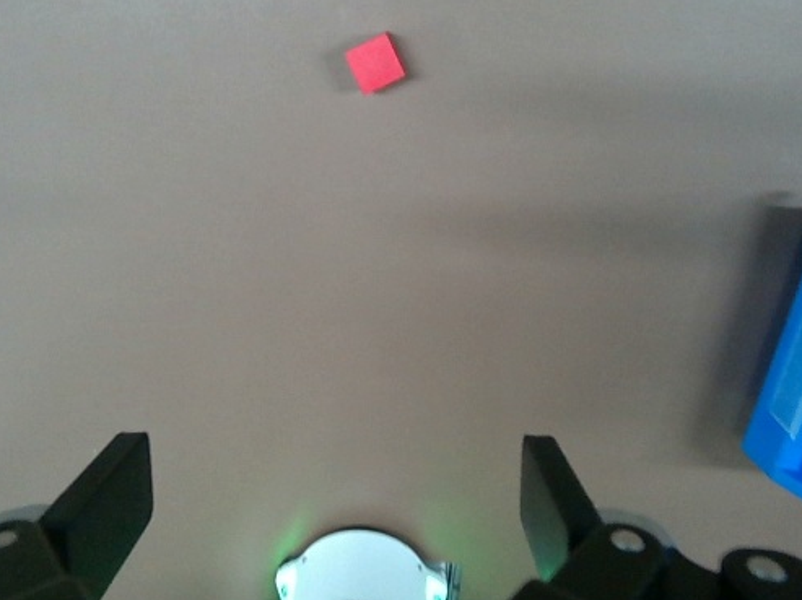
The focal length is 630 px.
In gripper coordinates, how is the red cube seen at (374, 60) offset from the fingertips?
Right by 0.008 meters, up by 0.168 meters, forward by 0.330 meters.
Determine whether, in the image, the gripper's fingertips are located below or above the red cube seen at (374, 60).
Below.
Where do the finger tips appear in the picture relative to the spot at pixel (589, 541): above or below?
Above.
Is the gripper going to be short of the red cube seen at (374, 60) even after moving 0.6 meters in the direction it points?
No.
